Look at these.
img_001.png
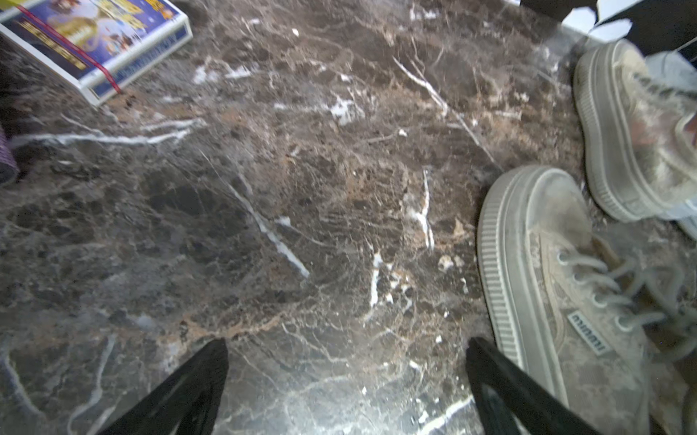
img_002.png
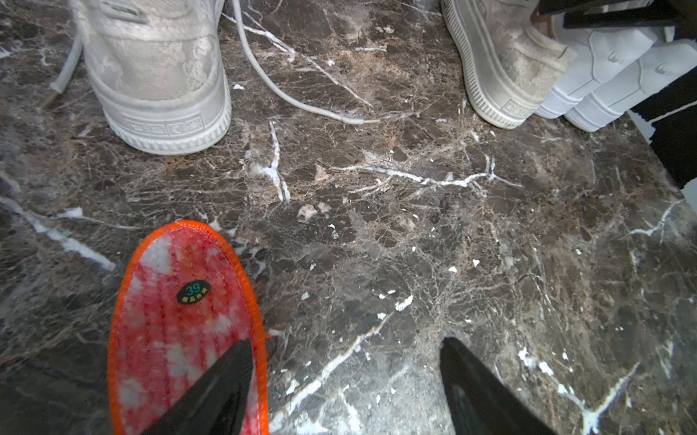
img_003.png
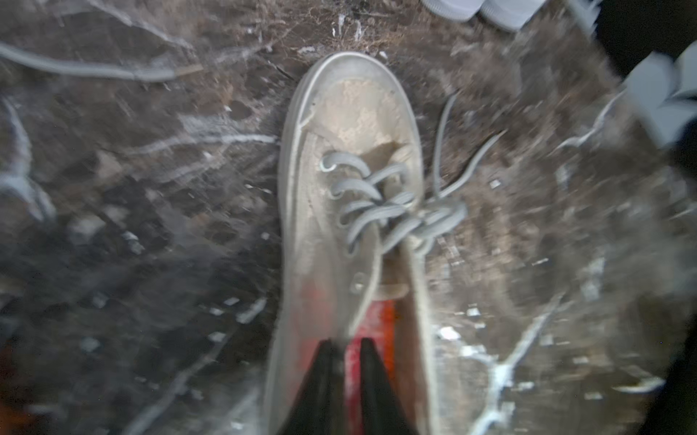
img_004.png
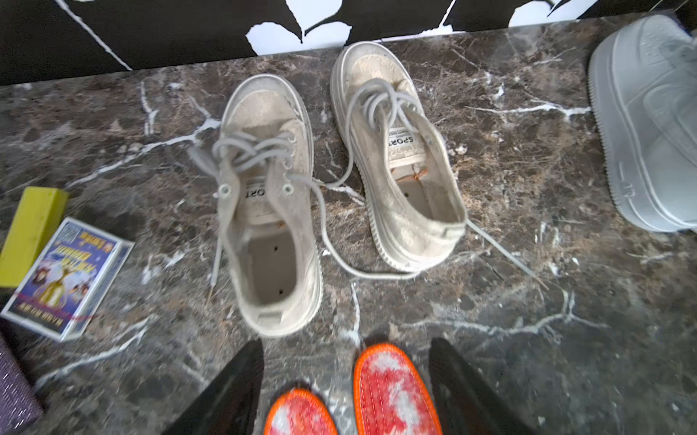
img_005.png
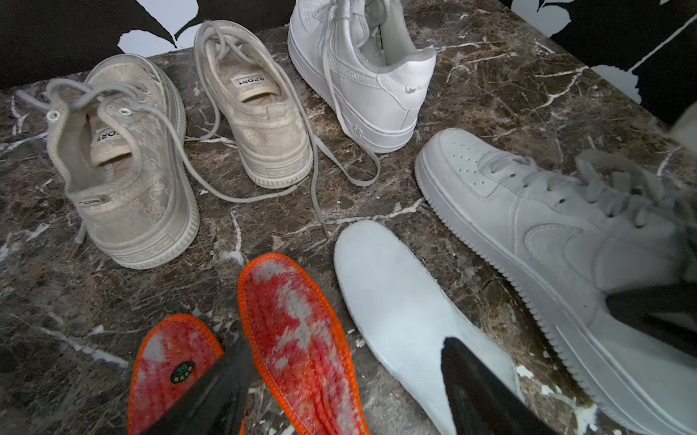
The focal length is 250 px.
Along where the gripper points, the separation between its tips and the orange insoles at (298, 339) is 77 mm.
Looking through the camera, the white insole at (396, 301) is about 218 mm away.
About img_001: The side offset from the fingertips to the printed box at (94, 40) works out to 160 mm left.
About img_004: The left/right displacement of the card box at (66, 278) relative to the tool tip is 250 mm left.
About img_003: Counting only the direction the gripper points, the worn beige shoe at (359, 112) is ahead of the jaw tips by 106 mm.
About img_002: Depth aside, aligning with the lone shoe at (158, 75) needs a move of 99 mm left and 89 mm up.
